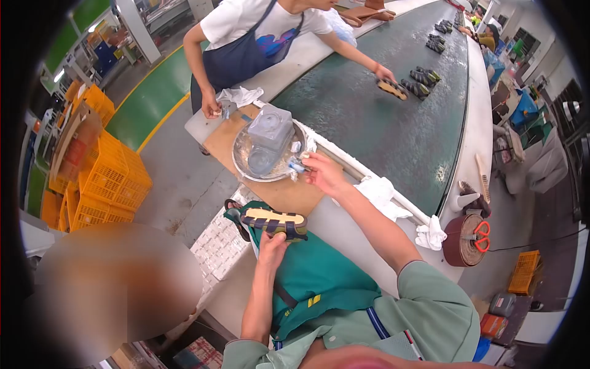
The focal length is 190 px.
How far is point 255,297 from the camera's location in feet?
1.24

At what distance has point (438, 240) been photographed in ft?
1.66

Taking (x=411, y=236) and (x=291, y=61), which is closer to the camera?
(x=411, y=236)

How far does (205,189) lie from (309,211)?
113.7cm

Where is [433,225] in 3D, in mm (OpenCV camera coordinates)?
(428, 147, 524)

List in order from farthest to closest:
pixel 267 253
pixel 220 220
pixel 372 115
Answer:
pixel 220 220, pixel 372 115, pixel 267 253

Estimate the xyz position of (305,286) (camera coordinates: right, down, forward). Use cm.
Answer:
(-0.6, 25.7, 41.1)

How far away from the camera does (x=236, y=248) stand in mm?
924

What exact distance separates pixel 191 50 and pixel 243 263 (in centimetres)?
99.6

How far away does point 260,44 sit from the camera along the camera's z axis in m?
0.44

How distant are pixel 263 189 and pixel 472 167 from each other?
2.984 feet

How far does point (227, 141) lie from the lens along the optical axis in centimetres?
62.6

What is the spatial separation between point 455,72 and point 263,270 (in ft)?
5.40

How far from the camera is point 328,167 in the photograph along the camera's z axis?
0.43 metres

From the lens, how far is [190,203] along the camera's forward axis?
4.353ft

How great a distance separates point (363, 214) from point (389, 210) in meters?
0.21

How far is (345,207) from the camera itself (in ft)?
1.39

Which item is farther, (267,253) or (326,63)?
(326,63)

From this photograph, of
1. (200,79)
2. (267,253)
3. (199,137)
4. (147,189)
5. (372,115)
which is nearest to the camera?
(267,253)

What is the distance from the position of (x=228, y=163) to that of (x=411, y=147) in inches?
28.64

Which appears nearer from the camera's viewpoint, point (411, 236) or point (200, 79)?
point (200, 79)

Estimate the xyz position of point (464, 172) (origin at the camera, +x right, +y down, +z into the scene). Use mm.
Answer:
(688, -41, 616)

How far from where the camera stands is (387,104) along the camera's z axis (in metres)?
0.77
